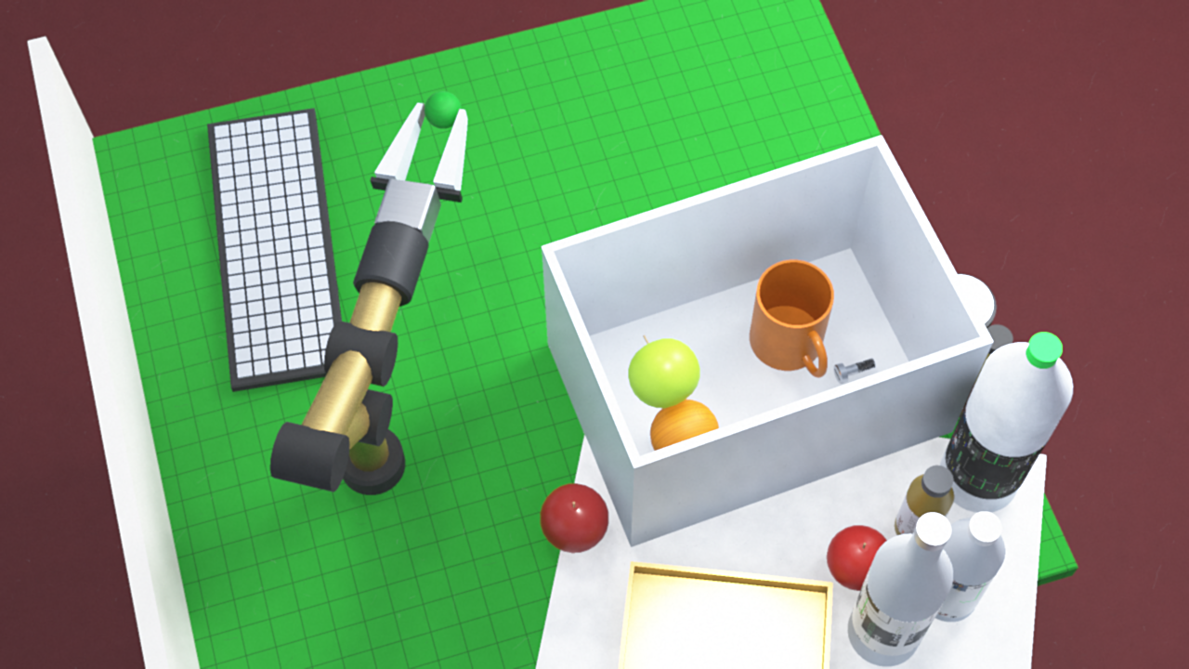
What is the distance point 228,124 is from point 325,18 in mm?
1184

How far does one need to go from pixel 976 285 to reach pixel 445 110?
60.0 centimetres

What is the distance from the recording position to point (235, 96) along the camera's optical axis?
3100mm

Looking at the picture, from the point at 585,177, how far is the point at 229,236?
1.386 feet

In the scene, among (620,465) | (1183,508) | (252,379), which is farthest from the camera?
(1183,508)

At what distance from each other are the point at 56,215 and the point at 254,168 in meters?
1.109

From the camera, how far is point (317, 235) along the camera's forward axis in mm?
1976

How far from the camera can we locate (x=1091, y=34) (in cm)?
315.5

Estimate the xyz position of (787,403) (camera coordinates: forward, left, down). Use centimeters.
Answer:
(189.1, -21.4, 7.7)

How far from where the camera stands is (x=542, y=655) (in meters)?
1.765

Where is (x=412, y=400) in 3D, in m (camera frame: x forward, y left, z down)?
(1.899, 0.202, 0.073)

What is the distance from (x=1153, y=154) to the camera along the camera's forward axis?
3035mm

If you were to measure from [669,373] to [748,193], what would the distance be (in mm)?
204

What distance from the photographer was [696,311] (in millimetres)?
1944

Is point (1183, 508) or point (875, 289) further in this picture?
point (1183, 508)

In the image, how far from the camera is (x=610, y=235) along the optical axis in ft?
5.733

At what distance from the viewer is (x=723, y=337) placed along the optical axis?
192.9 cm

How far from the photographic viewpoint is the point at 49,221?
2981mm

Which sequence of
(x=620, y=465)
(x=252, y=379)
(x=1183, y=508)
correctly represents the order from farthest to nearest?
(x=1183, y=508) → (x=252, y=379) → (x=620, y=465)

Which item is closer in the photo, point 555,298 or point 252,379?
point 555,298

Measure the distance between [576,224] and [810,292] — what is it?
294mm

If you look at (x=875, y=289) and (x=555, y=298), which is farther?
(x=875, y=289)

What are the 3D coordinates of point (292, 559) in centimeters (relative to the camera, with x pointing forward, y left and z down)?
(181.4, 32.2, 24.0)
